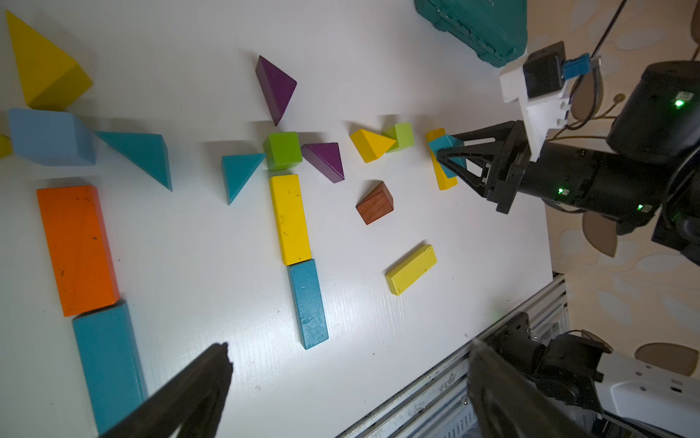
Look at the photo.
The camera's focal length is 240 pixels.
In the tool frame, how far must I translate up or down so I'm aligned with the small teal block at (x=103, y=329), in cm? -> The up/down move of the end effector in its own frame that lines it up with the small teal block at (x=103, y=329) is 6.9 centimeters down.
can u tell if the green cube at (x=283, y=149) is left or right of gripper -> Should be left.
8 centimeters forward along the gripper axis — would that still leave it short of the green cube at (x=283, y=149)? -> Yes.
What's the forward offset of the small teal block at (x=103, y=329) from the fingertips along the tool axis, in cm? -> Around 7.0 centimeters to go.
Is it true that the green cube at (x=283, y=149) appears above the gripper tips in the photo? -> Yes.
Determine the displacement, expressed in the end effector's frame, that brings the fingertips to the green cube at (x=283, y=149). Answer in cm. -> In the end effector's own frame, reaching the green cube at (x=283, y=149) takes a move of 6.7 centimeters to the left, 3.4 centimeters up and 18.6 centimeters forward.
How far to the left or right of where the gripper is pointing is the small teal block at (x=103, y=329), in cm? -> For the small teal block at (x=103, y=329): 19.0 centimeters to the left.
